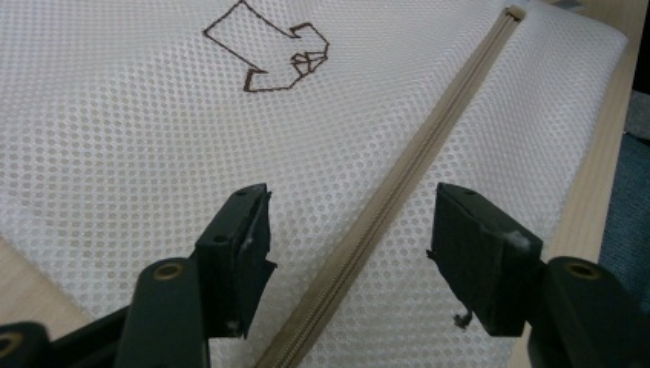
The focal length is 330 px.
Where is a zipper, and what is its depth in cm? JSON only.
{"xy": [305, 324], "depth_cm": 11.4}
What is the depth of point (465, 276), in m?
0.083
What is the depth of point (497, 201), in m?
0.159
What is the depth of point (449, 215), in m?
0.089
